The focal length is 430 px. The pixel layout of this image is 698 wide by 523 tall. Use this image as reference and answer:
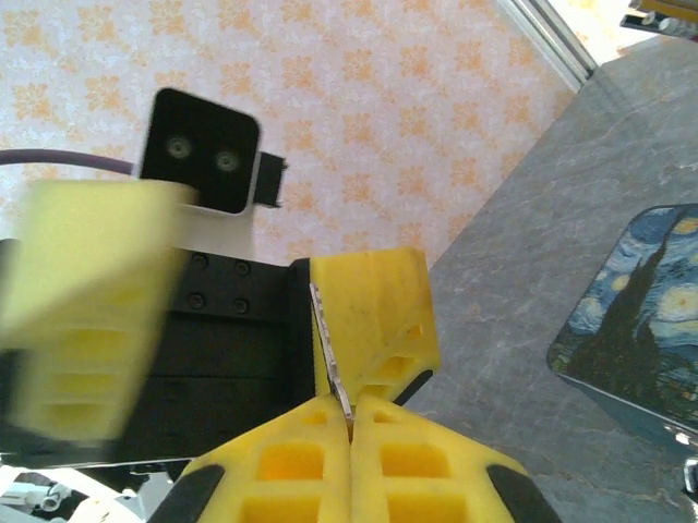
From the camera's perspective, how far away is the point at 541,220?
50.6cm

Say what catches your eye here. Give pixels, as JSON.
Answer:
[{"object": "key", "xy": [329, 350]}]

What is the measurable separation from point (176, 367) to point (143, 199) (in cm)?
7.5

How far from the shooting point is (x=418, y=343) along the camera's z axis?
0.111 meters

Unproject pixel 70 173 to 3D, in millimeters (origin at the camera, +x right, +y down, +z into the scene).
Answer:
(-391, -116, 583)

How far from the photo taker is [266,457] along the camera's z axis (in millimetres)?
70

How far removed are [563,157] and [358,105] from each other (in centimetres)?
31.3

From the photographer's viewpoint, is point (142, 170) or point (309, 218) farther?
point (309, 218)

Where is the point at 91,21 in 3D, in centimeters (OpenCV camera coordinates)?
(-36.2, -32.7, 58.2)

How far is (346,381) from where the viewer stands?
0.357ft

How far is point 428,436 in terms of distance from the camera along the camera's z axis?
7.3 centimetres

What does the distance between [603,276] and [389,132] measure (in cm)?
48.6

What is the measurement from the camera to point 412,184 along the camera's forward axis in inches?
28.13

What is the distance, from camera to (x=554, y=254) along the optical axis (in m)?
0.445

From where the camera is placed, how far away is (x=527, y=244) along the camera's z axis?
0.498 meters

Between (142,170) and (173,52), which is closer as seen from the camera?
(142,170)

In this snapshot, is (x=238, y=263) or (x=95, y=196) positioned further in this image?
(x=238, y=263)
